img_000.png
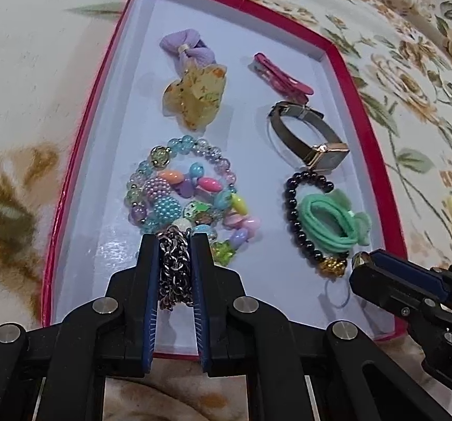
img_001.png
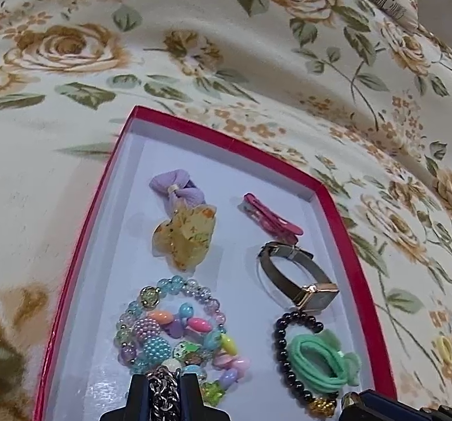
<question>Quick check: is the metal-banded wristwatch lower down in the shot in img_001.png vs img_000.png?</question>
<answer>Yes.</answer>
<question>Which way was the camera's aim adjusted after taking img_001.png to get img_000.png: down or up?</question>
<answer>Down.</answer>
